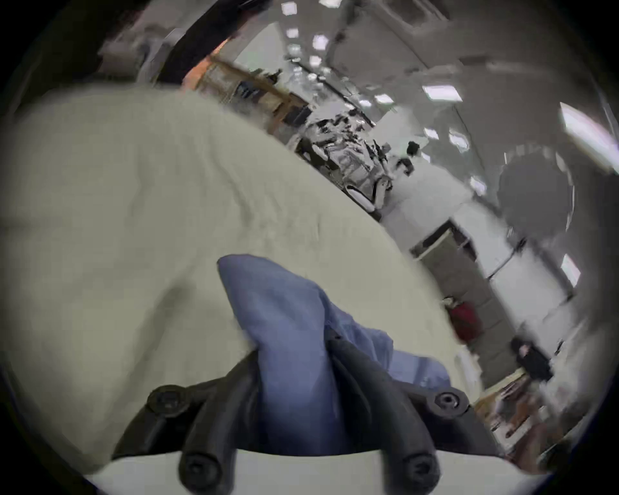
### How much greater is the camera distance to the point at (393, 111) than to the point at (149, 261)? No need to be exact.
4.19 m

### Is the point at (207, 174) nearer to the camera than the point at (417, 209), or the other way round?
the point at (207, 174)

### Distance, the point at (277, 209) to the point at (417, 209)? No need to be exact.
3.26 m

### What is the distance between the camera and the point at (277, 209)? No need to be exact.
0.35 m

### Range to the point at (379, 173)? No need to be exact.
2.44 m

### If I'm looking through this camera, how far away is the point at (174, 313)? No need to be exact.
0.12 m

